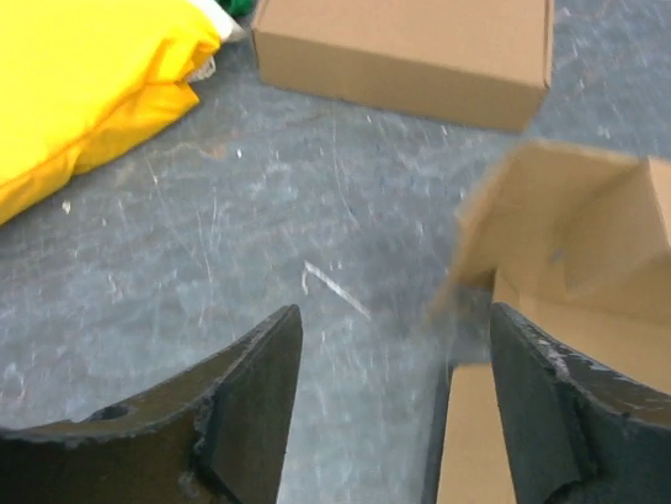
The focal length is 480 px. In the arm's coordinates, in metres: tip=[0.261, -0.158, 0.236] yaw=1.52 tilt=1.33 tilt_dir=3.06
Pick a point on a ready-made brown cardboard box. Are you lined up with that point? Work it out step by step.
Ready-made brown cardboard box: pixel (644, 263)
Where the gripper would land, going straight down: (356, 413)
Gap right in the image ≈ 0.126 m
Gap up in the image ≈ 0.045 m
Image right, in the arm's axes = (cos(yaw), sin(yaw)) = (cos(1.52), sin(1.52)) = (0.051, 0.999)
Image up, in the arm's axes = (-sin(yaw), cos(yaw)) = (-0.999, 0.051)
Move = gap right · image right + gap up · image up = 0.126 · (0.051, 0.999) + 0.045 · (-0.999, 0.051) = (-0.039, 0.128) m
New position = tip + move = (0.261, -0.158) + (-0.039, 0.128) = (0.222, -0.030) m
Distance to move = √((-0.039)² + 0.128²) = 0.134 m
Lined up (within 0.02 m)? 0.134 ≥ 0.02, so no
